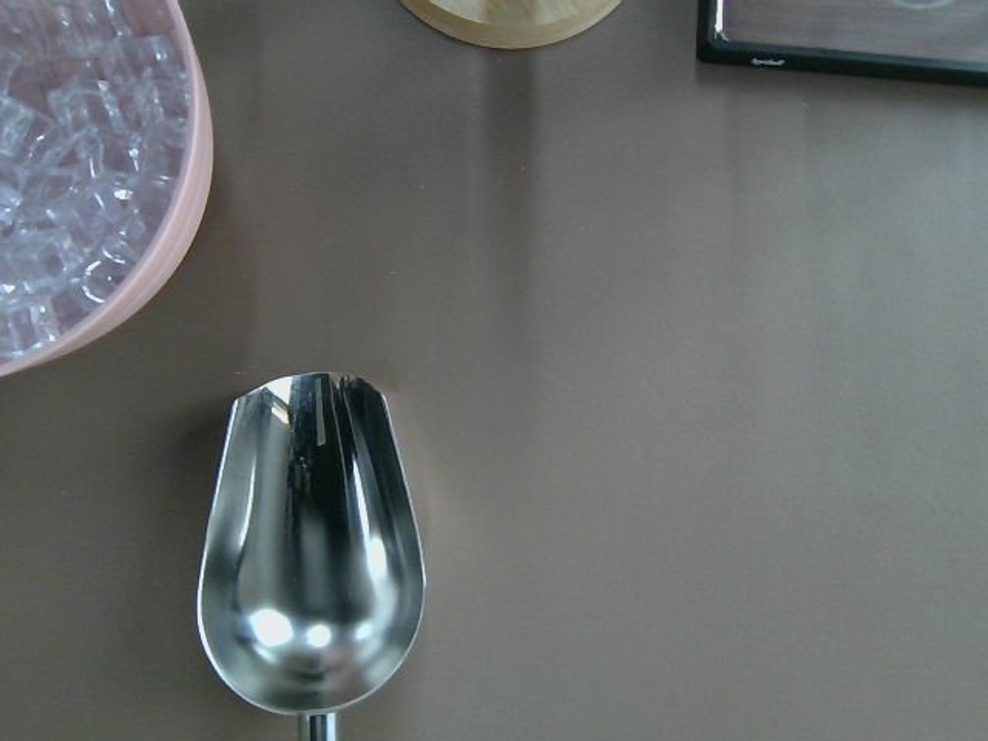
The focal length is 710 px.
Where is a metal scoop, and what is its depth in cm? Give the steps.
Pixel: (314, 575)
Opposite edges: (205, 539), (423, 573)
Span in the image = sqrt((423 - 205)^2 + (573 - 539)^2) = 221 px
Real span ≈ 9.6 cm
Depth = focal length * real span / span in the image = 710 * 9.6 / 221 = 30.8 cm
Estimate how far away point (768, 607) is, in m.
0.35
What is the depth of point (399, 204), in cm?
35.1
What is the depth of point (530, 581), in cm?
34.9
